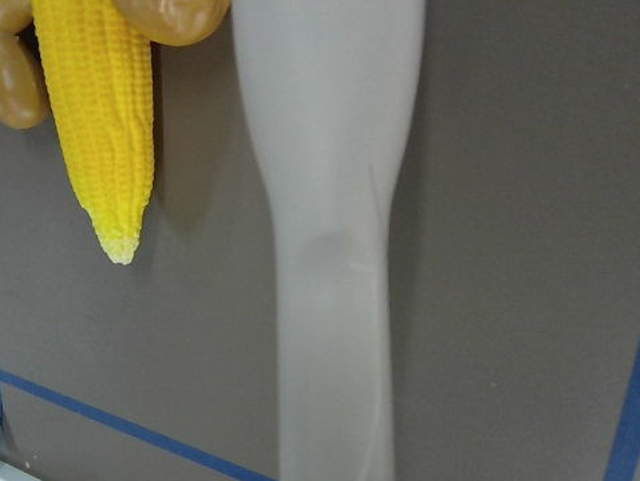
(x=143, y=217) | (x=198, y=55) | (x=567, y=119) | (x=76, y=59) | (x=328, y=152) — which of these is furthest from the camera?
(x=143, y=217)

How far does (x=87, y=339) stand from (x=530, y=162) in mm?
279

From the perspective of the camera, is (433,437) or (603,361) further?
(433,437)

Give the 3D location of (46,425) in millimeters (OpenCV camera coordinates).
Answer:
(-193, 130, 423)

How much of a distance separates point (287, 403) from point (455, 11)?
167 millimetres

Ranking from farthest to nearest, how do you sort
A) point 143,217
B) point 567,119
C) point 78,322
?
point 78,322
point 143,217
point 567,119

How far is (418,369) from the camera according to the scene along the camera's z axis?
284 mm

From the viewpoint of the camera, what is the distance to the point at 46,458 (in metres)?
0.433

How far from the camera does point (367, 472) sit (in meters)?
0.134

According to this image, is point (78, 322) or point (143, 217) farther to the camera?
point (78, 322)

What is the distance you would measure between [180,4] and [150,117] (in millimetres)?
69

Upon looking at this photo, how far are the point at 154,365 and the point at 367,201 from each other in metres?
0.252

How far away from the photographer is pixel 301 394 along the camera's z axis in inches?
5.38

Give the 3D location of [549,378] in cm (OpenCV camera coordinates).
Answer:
(9.4, 5.6, 25.8)

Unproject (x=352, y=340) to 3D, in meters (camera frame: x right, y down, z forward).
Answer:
(0.007, 0.022, 0.138)

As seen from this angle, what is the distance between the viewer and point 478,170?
0.816 ft

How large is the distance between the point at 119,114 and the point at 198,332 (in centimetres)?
12.5

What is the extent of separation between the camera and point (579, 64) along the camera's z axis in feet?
0.735

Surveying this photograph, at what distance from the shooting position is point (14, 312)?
0.404m

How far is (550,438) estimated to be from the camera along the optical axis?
0.266 meters

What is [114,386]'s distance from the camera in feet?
1.243

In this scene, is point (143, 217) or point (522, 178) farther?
point (143, 217)
